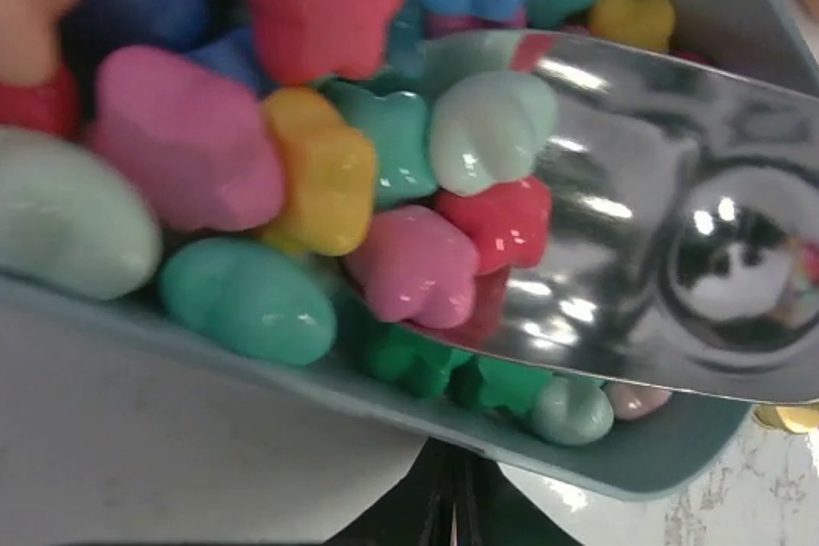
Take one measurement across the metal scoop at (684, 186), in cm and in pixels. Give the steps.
True size ≈ 5.9 cm
Edges: (648, 382), (706, 68)
Size in pixels = sqrt((706 - 648)^2 + (382 - 68)^2) = 319 px
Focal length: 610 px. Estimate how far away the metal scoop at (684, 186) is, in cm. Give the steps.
Distance from the camera = focal length * true size / size in pixels = 610 * 5.9 / 319 = 11.3 cm
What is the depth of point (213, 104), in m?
0.076
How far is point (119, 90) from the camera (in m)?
0.075
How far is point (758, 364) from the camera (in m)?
0.123
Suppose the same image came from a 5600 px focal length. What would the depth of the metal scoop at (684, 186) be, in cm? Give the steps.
Distance from the camera = focal length * true size / size in pixels = 5600 * 5.9 / 319 = 103.6 cm
